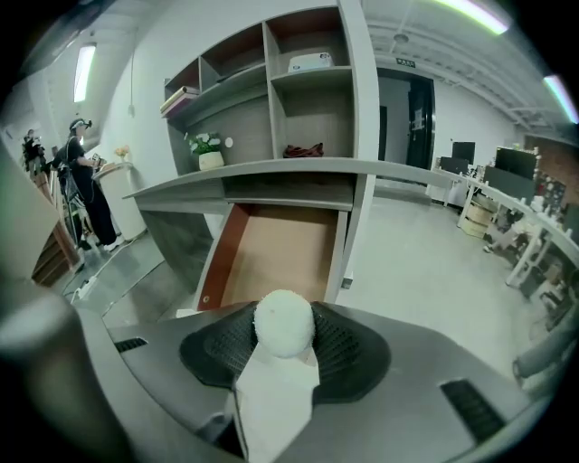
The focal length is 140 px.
> What distance is there between the point at column 229, row 314 and the desk drawer located at column 270, row 257?
The distance is about 5.0 inches.
> From where the camera stands, is the desk drawer located at column 270, row 257 or the flower pot located at column 209, row 161 closer?
Pretty sure it's the desk drawer.
> Judging from the image, how far is the small white fuzzy ball located at column 284, row 326 from the flower pot located at column 209, row 161?
Looks like 27.2 inches.
